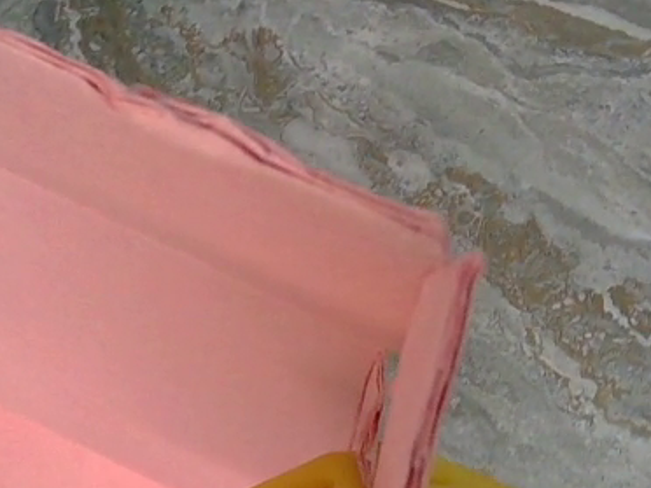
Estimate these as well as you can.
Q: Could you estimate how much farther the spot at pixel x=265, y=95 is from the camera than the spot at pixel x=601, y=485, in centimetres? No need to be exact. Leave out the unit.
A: 4
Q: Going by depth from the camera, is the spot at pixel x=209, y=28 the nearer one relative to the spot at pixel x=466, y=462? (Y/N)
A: N
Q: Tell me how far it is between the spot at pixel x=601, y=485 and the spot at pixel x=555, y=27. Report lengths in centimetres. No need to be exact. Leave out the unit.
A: 16
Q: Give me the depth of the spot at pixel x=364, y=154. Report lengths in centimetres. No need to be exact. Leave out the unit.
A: 25
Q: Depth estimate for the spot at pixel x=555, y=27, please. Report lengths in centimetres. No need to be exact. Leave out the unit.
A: 25
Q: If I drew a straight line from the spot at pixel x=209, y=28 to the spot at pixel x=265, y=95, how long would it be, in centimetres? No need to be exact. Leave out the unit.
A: 4
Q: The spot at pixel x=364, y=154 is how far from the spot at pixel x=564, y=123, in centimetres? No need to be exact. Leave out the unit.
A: 7
